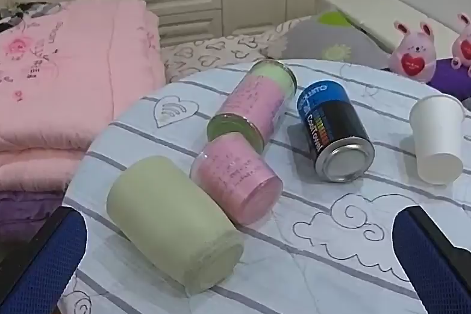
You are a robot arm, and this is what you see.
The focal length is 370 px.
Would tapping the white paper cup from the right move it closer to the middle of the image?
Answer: yes
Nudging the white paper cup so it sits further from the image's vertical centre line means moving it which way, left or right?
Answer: right
